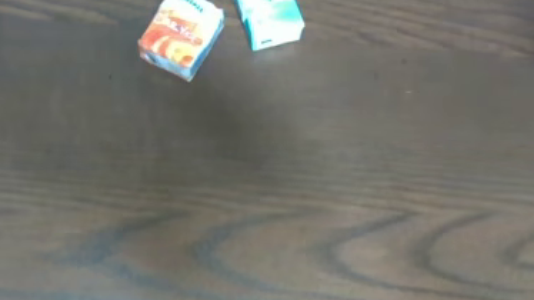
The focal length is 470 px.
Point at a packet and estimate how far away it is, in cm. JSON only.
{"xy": [179, 37], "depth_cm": 41.4}
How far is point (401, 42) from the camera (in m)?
0.49
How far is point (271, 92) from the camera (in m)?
0.45
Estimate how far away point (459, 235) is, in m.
0.46
